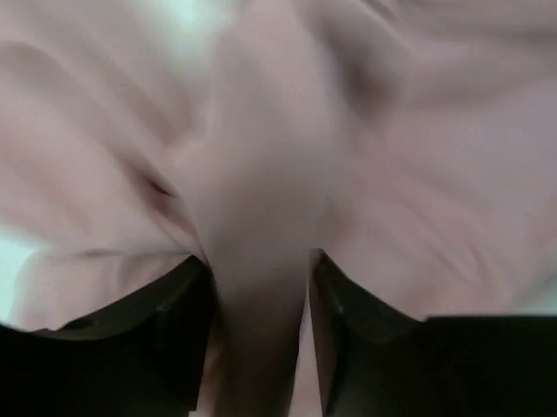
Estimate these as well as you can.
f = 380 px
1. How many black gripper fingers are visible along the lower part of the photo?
Two
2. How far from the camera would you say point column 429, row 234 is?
16.0cm
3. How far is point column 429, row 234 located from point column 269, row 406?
9.7cm
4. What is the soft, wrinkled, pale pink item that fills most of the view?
A piece of cloth
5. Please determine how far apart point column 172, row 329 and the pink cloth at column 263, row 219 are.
7.0cm
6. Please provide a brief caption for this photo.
A robotic gripper at a crumpled pink cloth
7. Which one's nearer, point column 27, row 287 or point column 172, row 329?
point column 172, row 329
